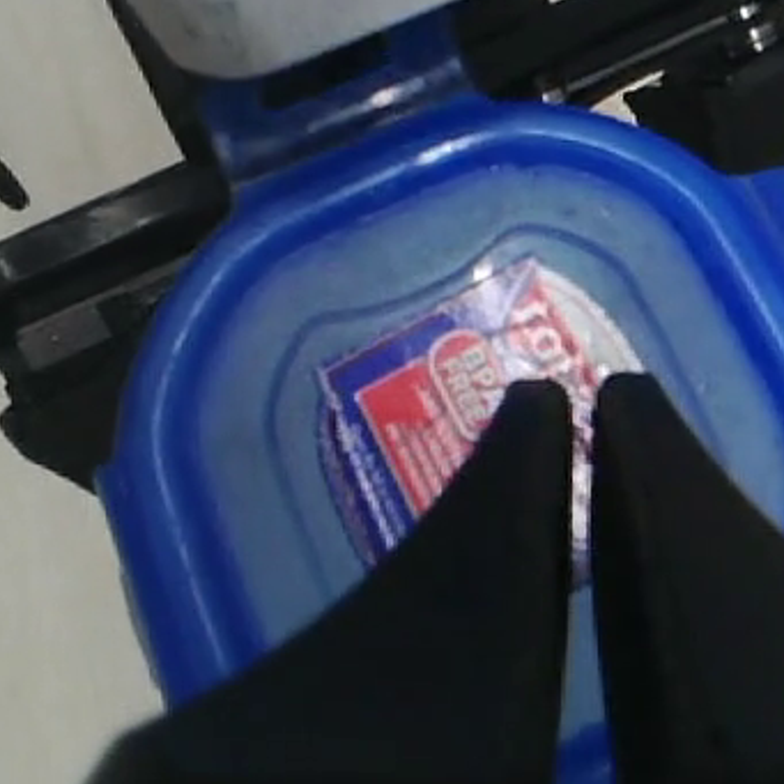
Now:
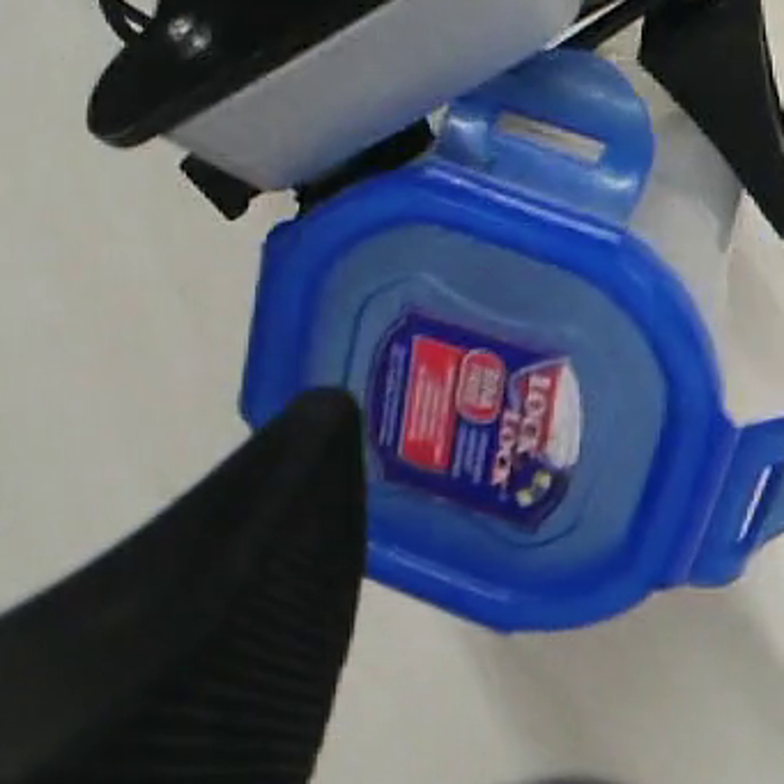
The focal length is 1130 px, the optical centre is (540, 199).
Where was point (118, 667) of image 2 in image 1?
on the gripper
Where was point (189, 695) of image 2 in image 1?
on the gripper
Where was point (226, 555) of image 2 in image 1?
on the gripper
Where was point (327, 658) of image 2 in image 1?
on the gripper
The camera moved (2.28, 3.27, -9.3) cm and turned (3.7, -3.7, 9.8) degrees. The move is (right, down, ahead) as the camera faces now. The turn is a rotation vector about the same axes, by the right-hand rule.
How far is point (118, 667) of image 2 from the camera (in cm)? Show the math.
In image 1: it moves with the camera, so can't triangulate
Depth by eye ≈ 6.5 cm
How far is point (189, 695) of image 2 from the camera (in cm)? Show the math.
In image 1: it moves with the camera, so can't triangulate
Depth by eye ≈ 6.8 cm
